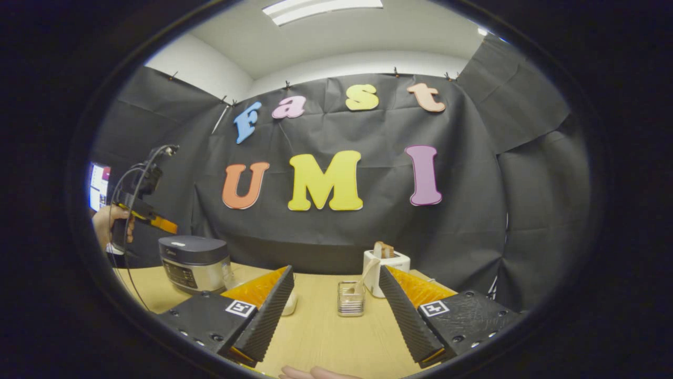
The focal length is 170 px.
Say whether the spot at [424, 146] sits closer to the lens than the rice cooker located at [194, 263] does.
no

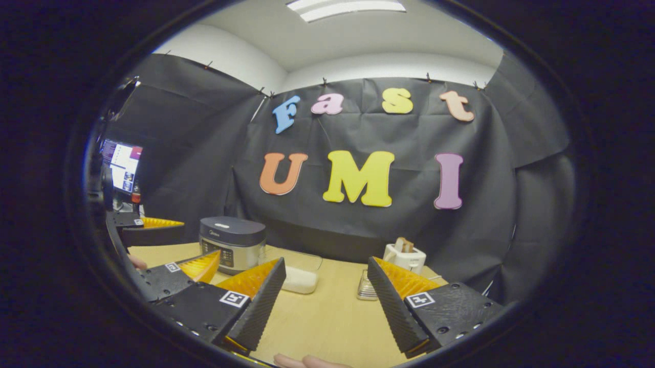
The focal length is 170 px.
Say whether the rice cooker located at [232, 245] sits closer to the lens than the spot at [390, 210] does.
yes

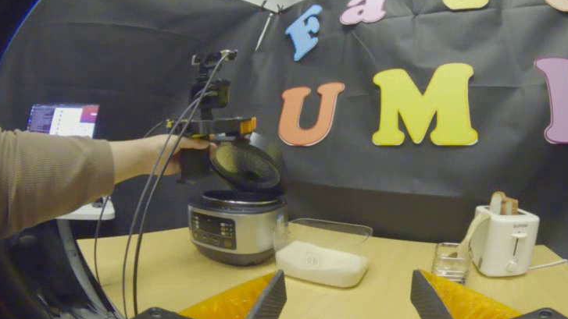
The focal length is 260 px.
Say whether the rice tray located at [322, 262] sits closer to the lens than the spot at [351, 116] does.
yes

